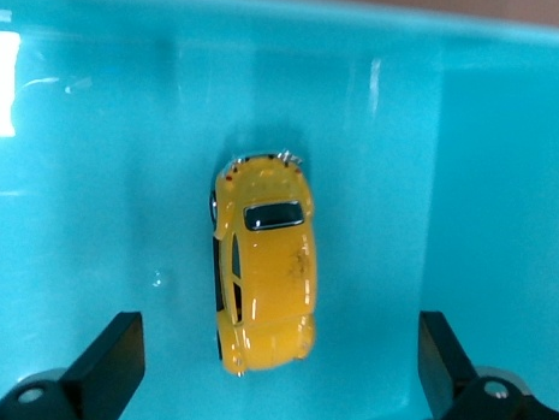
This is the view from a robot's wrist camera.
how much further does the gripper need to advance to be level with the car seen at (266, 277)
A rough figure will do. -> 3 centimeters
